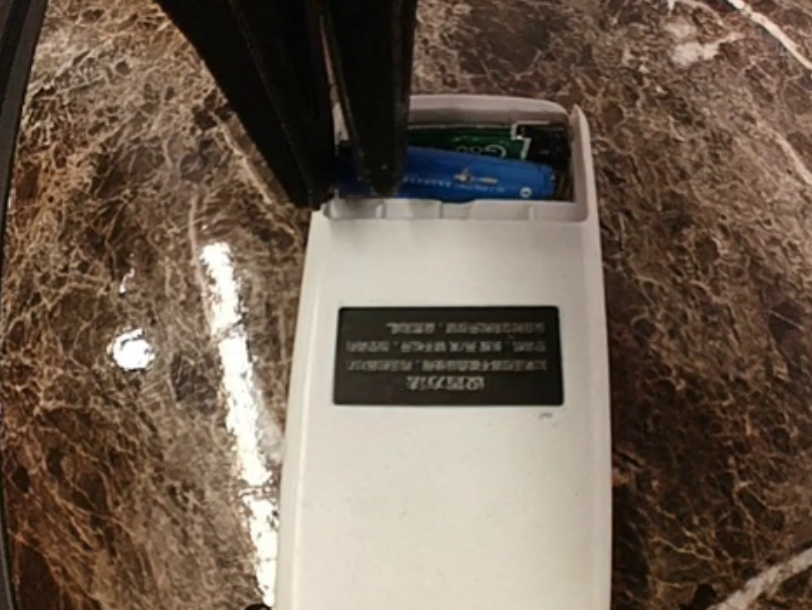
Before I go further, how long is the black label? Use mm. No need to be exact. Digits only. 36
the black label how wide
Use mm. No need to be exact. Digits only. 16
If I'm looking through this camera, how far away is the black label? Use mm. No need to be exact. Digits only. 96
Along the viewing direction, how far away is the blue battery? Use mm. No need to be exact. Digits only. 108
